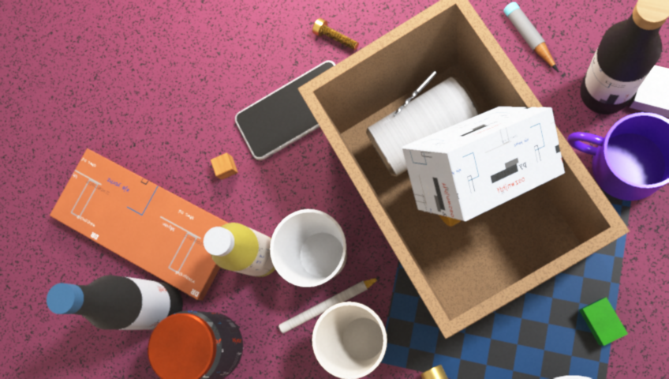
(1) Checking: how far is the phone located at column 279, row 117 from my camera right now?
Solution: 91.3 cm
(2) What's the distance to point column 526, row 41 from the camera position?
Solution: 86.8 cm
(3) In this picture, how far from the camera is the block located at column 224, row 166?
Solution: 89.7 cm
